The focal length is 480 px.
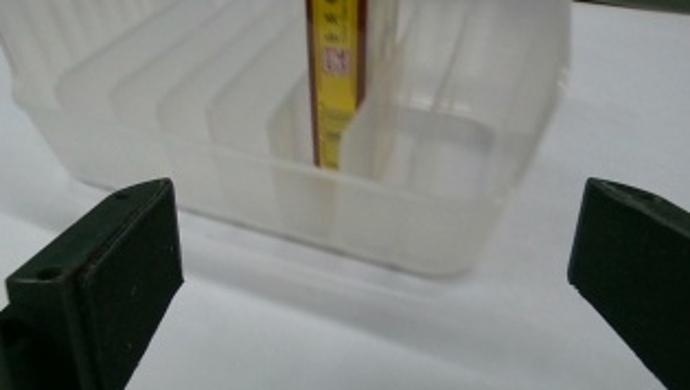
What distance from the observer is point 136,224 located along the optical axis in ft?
0.254

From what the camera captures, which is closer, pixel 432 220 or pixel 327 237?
pixel 432 220

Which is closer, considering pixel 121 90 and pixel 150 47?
pixel 121 90

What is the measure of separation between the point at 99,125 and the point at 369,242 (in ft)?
0.403

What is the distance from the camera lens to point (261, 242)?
8.50 inches

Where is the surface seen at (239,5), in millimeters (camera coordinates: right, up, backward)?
(-61, 110, -271)

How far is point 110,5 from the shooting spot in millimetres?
255

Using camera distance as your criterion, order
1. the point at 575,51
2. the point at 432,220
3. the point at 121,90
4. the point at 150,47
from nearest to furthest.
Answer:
the point at 432,220 < the point at 121,90 < the point at 150,47 < the point at 575,51

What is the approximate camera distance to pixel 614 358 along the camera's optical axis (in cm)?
17.9

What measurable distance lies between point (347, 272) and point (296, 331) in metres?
0.034

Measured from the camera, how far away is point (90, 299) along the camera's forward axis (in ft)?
0.209

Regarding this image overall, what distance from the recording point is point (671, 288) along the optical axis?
76mm

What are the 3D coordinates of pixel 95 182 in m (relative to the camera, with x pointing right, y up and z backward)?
(-0.126, 0.006, -0.235)

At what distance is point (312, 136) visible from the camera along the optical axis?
21.5 centimetres

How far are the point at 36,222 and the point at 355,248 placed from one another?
0.155 m

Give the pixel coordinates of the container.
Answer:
(198,108)

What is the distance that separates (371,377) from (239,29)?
0.656 feet

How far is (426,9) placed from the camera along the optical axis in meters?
0.255

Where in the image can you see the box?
(340, 40)
